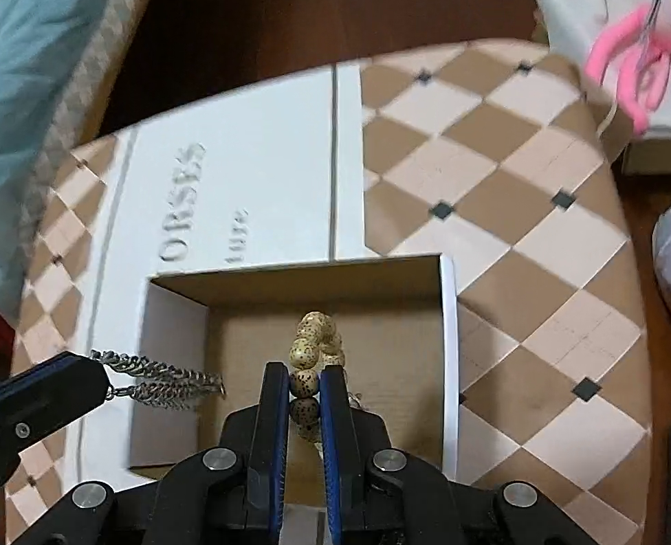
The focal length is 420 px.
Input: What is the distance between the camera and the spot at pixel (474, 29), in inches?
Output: Its depth is about 34.2 in.
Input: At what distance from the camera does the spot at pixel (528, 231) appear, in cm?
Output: Maybe 24.9 cm.
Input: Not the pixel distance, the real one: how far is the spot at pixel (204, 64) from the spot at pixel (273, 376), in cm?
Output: approx 124.5 cm
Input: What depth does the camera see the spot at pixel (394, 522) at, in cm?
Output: Looks like 6.8 cm.
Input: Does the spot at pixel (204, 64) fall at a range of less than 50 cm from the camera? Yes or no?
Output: No.
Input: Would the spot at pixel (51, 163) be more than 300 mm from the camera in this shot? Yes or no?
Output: Yes.
